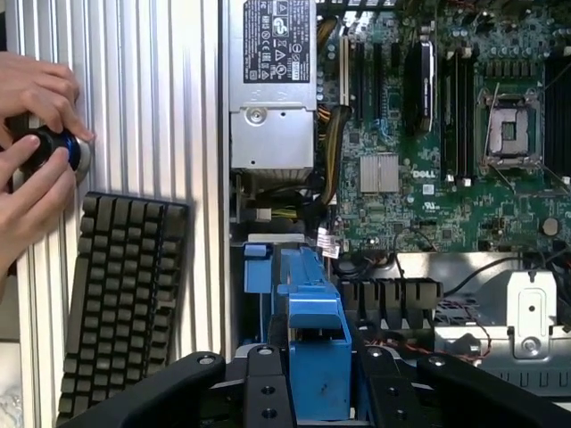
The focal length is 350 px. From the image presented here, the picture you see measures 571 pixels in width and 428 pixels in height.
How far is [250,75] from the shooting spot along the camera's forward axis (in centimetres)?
26.5

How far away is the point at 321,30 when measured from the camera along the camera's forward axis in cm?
34.4

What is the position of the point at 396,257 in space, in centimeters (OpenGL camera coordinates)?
(12.5, -4.4, -39.3)

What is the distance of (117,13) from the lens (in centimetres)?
43.2

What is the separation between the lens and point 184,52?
0.433 meters

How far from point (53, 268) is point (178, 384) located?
17.27 inches

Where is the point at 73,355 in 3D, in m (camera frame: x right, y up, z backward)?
(-0.251, -0.163, -0.412)

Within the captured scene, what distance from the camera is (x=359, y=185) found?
0.414 m

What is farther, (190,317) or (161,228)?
(190,317)

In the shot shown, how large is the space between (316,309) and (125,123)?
40.7cm

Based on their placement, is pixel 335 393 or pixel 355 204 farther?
pixel 355 204

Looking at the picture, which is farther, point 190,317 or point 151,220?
point 190,317

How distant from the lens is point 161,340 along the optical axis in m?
0.405

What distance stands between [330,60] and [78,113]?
31.7cm

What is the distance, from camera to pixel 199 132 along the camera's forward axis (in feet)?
1.433

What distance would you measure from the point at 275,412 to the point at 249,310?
10.37 inches

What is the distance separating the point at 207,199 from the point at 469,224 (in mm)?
320

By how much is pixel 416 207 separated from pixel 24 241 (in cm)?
45.0

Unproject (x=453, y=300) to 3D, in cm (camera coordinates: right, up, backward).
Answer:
(20.4, -9.9, -42.2)

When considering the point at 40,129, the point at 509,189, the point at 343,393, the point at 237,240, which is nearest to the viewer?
the point at 343,393

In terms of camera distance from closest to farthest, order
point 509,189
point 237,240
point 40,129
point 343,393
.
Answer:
point 343,393 < point 237,240 < point 40,129 < point 509,189

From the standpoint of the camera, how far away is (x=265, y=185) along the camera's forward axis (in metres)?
0.355

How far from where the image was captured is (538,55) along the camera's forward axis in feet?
1.346
